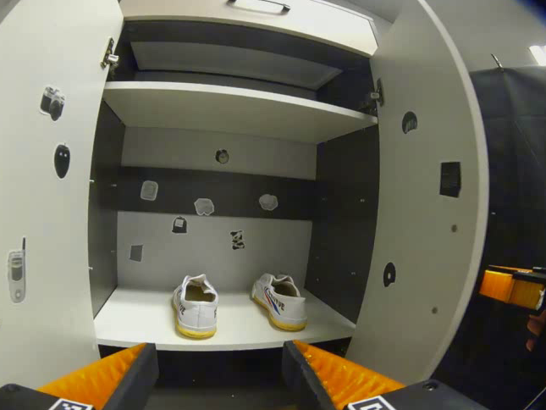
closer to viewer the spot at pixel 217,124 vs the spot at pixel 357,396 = spot at pixel 357,396
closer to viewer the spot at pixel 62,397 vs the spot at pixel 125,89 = spot at pixel 62,397
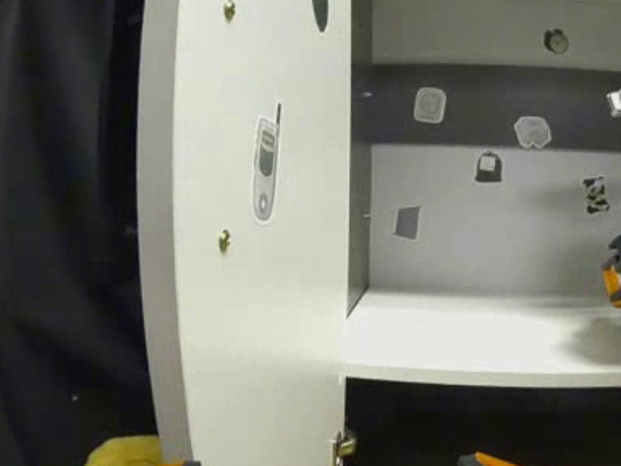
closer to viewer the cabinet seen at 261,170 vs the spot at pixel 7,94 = cabinet seen at 261,170
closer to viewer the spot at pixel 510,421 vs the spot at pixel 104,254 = spot at pixel 510,421
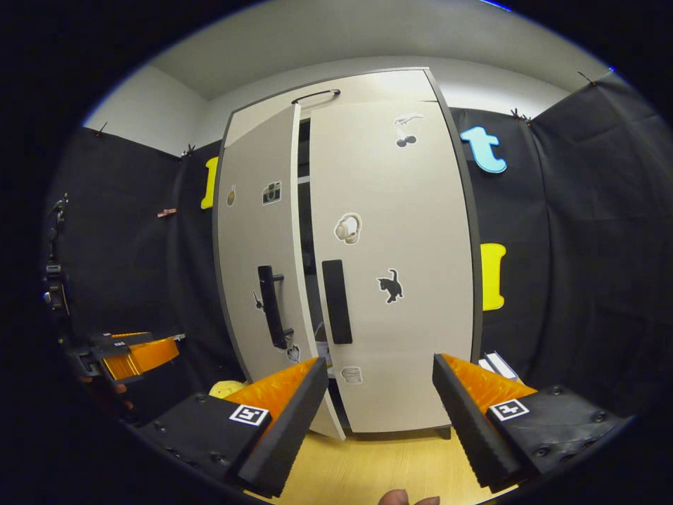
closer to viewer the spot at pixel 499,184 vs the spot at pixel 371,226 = spot at pixel 371,226
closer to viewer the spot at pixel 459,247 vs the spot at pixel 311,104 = spot at pixel 459,247
